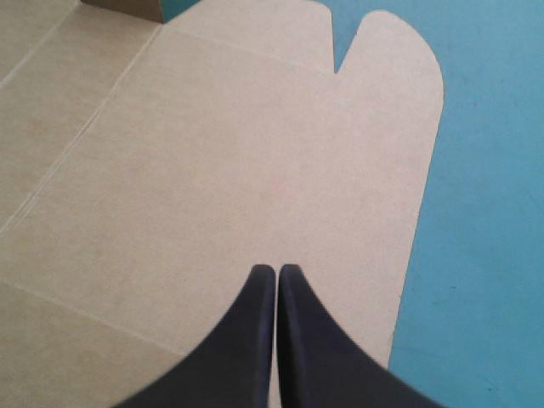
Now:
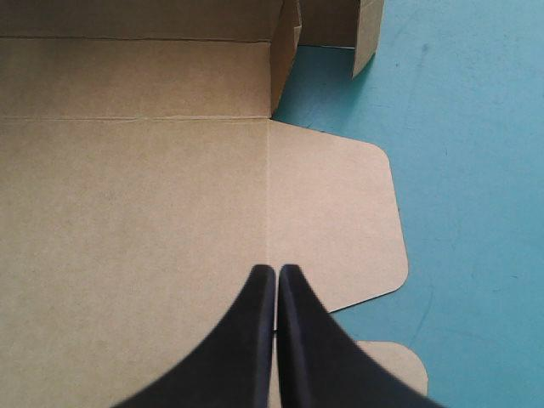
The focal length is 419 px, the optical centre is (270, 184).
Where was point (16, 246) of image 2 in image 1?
out of view
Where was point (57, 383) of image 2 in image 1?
out of view
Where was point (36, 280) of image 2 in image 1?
out of view
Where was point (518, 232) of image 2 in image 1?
[454, 241]
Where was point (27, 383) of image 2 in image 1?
out of view
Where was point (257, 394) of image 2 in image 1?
on the gripper
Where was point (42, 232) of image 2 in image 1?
out of view
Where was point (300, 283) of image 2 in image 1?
on the gripper
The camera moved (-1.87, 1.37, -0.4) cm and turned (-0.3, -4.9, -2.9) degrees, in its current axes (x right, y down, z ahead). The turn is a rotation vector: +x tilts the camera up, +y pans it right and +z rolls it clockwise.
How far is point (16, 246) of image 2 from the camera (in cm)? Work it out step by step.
In image 1: out of view, so can't triangulate
Depth: about 30.5 cm
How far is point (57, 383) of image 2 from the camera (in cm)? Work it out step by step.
In image 1: out of view, so can't triangulate
Depth: about 25.8 cm
